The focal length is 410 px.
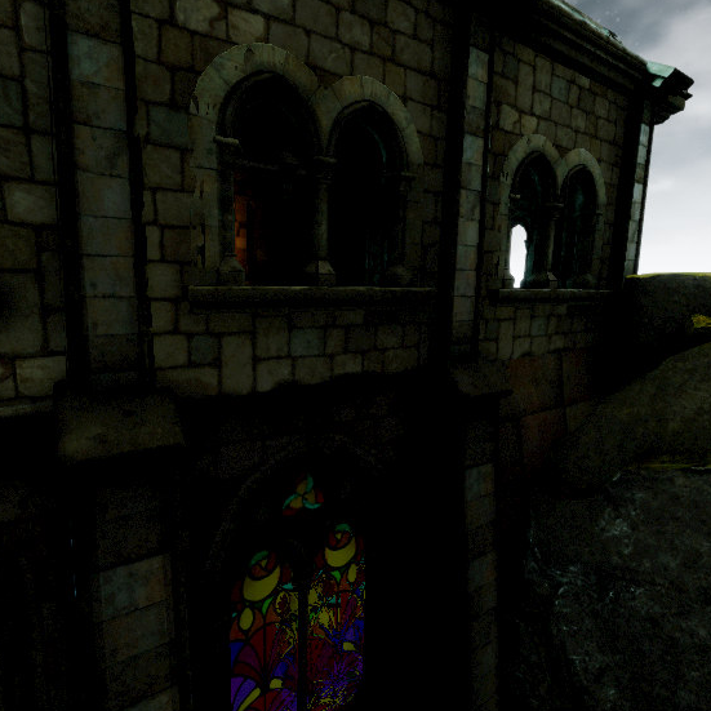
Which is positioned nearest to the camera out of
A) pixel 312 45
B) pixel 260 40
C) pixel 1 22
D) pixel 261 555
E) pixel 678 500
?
pixel 1 22

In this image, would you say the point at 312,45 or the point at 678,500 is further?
the point at 678,500

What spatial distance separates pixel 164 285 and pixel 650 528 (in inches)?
215

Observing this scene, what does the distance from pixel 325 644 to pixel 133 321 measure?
6.92 m

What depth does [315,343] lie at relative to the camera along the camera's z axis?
409 cm

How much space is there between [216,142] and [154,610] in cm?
375

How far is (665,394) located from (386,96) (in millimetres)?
4814

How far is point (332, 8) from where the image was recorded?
3633 millimetres

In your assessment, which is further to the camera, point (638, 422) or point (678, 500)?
point (638, 422)

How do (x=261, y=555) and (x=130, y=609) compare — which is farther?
(x=261, y=555)

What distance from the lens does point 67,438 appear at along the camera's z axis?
9.10ft

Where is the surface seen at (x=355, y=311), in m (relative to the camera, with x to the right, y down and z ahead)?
(-0.01, -0.47, 4.31)

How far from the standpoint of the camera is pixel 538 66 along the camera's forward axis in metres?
5.31

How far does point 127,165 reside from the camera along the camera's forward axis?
9.72 feet

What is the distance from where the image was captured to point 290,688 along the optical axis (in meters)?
6.58

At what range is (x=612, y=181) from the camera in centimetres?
671

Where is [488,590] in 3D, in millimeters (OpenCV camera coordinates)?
(1599, 2850, 5224)

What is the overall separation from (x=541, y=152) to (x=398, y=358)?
137 inches

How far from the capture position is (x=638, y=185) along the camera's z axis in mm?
6838

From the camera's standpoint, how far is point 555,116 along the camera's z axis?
18.6 ft

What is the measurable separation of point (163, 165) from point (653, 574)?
20.1ft

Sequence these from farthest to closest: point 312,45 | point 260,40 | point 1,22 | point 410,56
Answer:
1. point 410,56
2. point 312,45
3. point 260,40
4. point 1,22

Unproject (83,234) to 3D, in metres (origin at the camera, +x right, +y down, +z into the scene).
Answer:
(-1.99, -0.89, 2.88)
